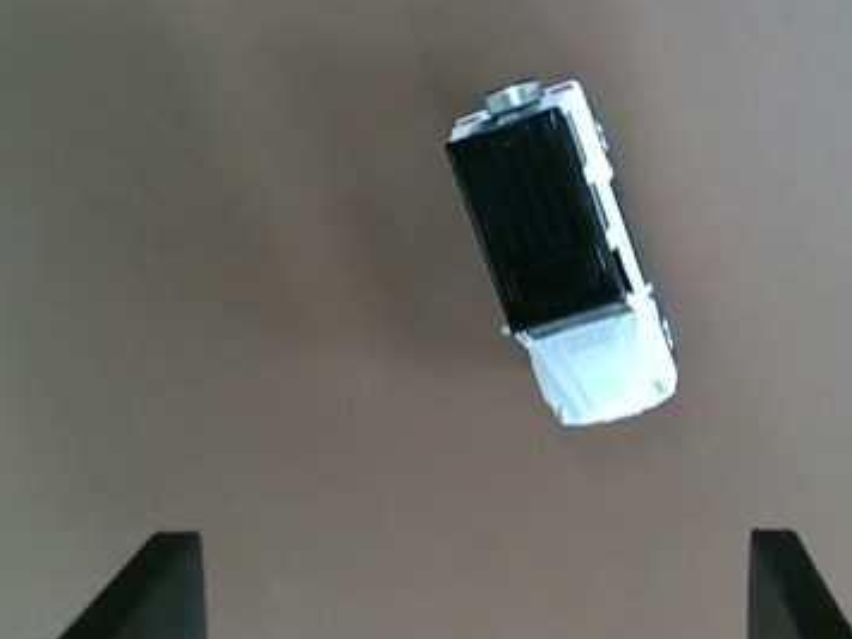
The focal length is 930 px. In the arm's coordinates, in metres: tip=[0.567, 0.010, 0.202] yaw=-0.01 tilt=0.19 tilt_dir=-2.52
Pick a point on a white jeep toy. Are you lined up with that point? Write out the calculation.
White jeep toy: pixel (563, 245)
Spot straight below the gripper: (575, 293)
Error right in the picture: about -0.004 m
Error up in the picture: about 0.016 m
Picture right, in the arm's axes = (cos(yaw), sin(yaw)) = (cos(-0.01), sin(-0.01)) = (1.000, -0.010)
Picture up, in the arm's axes = (-sin(yaw), cos(yaw)) = (0.010, 1.000)
Move = error right * picture right + error up * picture up = -0.004 * (1.000, -0.010) + 0.016 * (0.010, 1.000) = (-0.004, 0.016) m
Goal = tip + move = (0.567, 0.010) + (-0.004, 0.016) = (0.563, 0.026) m
Distance to move = sqrt((-0.004)^2 + 0.016^2) = 0.016 m
Lined up (within 0.02 m)? 0.016 < 0.02, so yes
